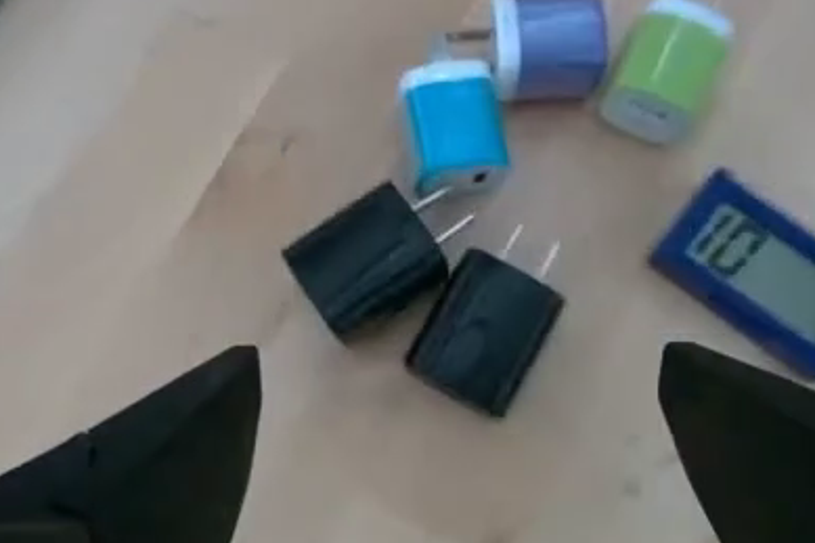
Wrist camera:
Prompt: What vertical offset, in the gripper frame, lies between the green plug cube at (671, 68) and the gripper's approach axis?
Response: Up: 37 mm

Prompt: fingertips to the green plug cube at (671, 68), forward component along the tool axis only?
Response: Approx. 112 mm

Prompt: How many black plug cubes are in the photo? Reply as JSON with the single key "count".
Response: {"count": 2}

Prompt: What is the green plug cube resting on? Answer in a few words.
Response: a light wooden-looking surface

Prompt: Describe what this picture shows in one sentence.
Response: Several plug cubes in black, blue, purple and green lie on a light tan surface beside a blue device with a digital display, with two dark gripper fingers at the lower edges.

